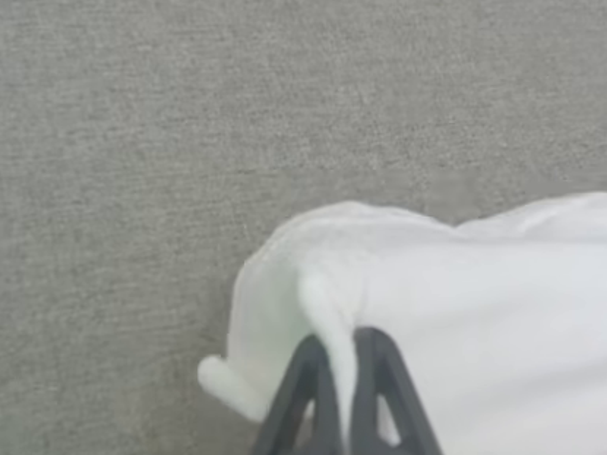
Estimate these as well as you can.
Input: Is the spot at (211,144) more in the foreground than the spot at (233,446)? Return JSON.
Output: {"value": false}
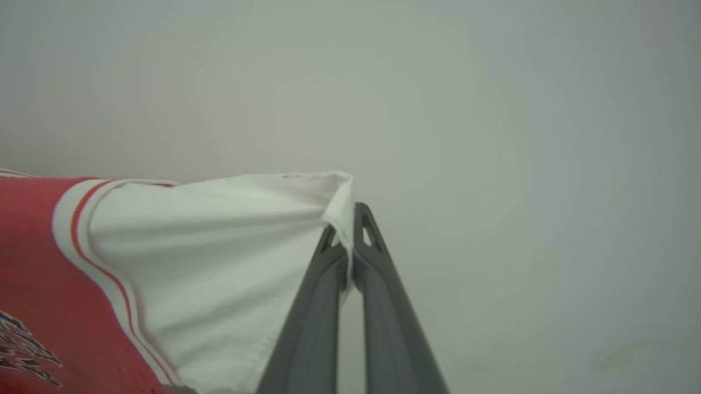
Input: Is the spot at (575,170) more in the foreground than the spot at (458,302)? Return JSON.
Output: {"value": true}
